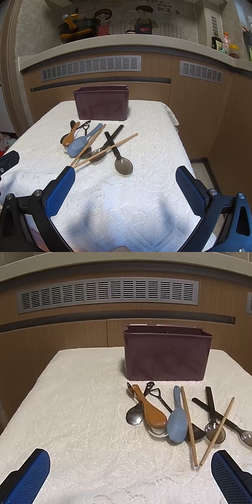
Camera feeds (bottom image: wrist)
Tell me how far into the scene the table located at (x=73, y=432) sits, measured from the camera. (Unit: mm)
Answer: ~275 mm.
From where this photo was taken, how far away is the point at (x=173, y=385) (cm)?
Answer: ~39.6 cm.
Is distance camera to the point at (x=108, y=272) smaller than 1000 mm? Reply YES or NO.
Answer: YES.
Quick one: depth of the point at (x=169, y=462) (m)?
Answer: ~0.221 m.
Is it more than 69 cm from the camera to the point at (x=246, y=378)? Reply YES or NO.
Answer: NO.
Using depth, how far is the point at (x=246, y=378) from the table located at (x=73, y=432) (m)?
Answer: ~0.426 m.
